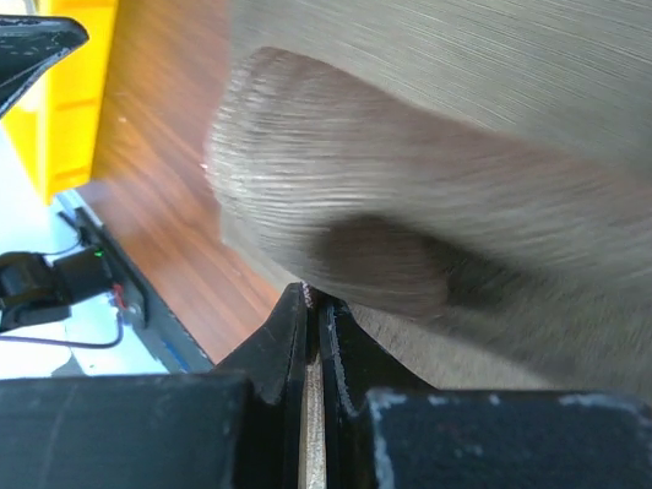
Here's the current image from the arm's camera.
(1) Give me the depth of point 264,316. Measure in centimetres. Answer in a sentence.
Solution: From the lens, point 264,316 is about 39.0 cm away.
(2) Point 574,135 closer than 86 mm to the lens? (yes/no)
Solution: no
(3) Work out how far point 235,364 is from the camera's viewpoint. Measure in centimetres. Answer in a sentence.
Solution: The camera sees point 235,364 at a depth of 8.4 cm.
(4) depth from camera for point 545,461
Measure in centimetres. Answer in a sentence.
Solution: The range from the camera to point 545,461 is 3.1 cm.
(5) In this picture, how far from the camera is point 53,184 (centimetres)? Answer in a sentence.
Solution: The camera is separated from point 53,184 by 54.9 cm.
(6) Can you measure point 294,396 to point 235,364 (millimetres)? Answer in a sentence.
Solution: The distance separating point 294,396 and point 235,364 is roughly 20 mm.
